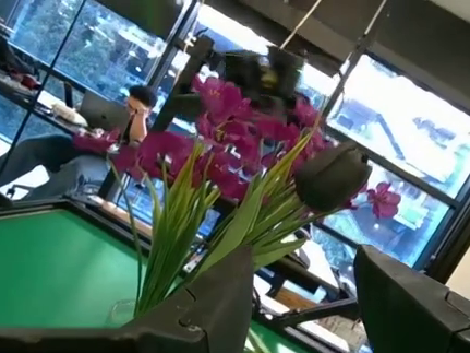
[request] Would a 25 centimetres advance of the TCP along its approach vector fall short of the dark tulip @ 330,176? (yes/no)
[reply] No
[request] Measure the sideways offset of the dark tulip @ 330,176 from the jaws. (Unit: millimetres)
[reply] right by 25
